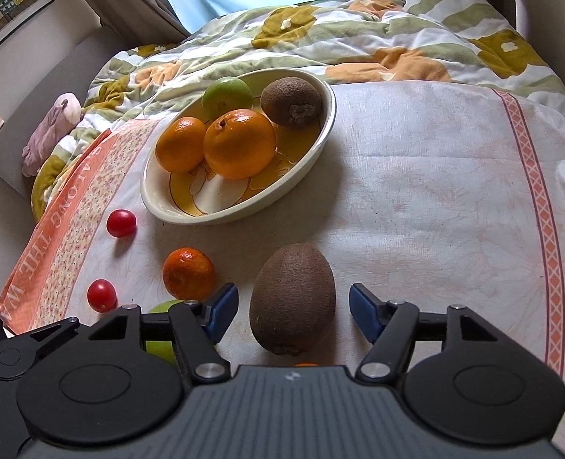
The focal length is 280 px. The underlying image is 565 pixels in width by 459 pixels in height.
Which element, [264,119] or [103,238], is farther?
[103,238]

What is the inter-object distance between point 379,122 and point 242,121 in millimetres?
122

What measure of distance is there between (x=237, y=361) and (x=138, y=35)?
1840mm

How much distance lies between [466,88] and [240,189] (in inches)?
9.80

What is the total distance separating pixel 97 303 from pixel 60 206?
0.282 metres

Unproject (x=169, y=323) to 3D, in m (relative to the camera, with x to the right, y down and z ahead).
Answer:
(-0.038, 0.032, 0.086)

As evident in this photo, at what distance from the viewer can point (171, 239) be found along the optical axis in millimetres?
247

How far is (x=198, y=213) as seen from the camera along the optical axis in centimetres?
24.2

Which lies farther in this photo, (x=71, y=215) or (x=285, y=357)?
(x=71, y=215)

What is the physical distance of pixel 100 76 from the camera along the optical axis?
107.3 centimetres

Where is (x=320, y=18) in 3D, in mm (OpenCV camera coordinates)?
(110, -636, 668)

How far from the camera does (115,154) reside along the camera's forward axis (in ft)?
1.300

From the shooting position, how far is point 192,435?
0.125 ft

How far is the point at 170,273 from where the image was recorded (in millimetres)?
188

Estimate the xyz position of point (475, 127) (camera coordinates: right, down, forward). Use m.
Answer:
(0.168, -0.088, 0.191)

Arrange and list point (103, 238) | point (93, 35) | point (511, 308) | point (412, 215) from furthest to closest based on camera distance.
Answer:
point (93, 35), point (103, 238), point (412, 215), point (511, 308)

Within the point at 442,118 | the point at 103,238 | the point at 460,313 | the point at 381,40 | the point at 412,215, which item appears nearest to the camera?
the point at 460,313

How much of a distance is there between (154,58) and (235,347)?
4.720 ft

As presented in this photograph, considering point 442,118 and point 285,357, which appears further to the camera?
point 442,118

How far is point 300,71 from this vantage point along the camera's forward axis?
0.251 m

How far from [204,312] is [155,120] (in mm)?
408

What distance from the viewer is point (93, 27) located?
1100mm

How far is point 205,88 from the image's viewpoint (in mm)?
793
